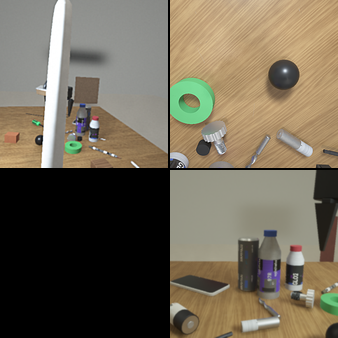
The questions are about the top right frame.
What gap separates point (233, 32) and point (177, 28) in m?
0.080

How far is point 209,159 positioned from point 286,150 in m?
0.141

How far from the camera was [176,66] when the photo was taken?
0.752 feet

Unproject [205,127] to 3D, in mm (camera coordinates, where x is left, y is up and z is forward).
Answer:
(78, -70, 248)

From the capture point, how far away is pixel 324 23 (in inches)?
8.89

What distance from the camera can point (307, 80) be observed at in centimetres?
24.9

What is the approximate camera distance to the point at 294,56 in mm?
237

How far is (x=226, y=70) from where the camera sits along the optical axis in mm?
236

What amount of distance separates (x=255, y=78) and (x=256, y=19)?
0.278 ft

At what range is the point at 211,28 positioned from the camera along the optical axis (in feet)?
0.713

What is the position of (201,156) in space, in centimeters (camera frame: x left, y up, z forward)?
(9.5, -13.2, 28.0)

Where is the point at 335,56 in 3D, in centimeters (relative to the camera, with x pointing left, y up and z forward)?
(-12.2, 4.2, 24.1)

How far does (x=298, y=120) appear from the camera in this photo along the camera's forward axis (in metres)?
0.270

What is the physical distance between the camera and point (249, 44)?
0.227m

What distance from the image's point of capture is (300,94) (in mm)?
256
